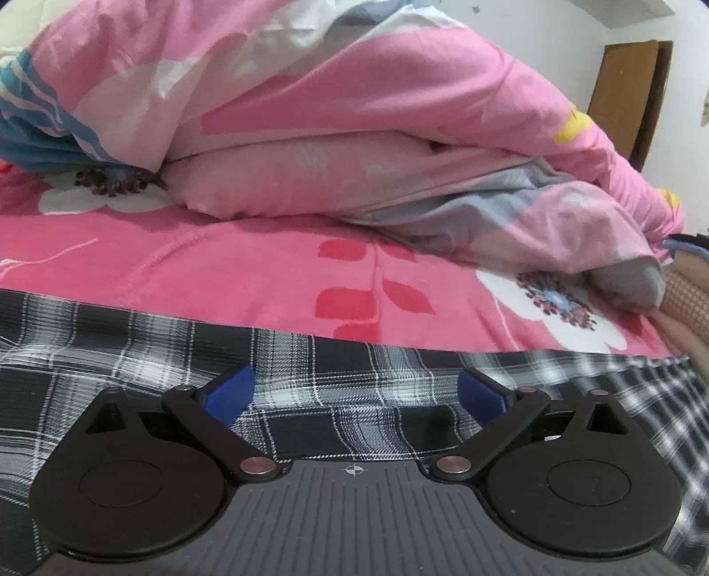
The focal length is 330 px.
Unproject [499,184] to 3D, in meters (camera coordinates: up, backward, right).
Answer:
(0.126, -0.356, 0.170)

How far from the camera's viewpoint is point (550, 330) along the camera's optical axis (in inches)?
12.07

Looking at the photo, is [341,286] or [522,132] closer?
[341,286]

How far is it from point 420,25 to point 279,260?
26.6 cm

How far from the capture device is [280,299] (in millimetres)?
225

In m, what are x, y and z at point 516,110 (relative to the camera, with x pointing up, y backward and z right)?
(0.202, -0.301, 0.179)

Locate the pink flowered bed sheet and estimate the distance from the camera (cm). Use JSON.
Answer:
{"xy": [222, 275], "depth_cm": 22.8}

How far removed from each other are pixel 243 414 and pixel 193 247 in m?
0.171

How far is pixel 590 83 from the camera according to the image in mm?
1746

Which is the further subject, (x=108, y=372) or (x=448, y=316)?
(x=448, y=316)

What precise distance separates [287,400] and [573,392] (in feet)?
0.675

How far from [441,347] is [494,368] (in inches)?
1.72

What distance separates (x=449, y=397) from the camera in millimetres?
176

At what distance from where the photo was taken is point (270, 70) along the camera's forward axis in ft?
0.723

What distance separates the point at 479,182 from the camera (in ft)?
1.145

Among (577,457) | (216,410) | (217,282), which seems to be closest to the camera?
(577,457)

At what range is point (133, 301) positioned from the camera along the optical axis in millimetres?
173

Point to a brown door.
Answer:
[629, 98]

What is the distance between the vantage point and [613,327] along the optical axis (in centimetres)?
37.5
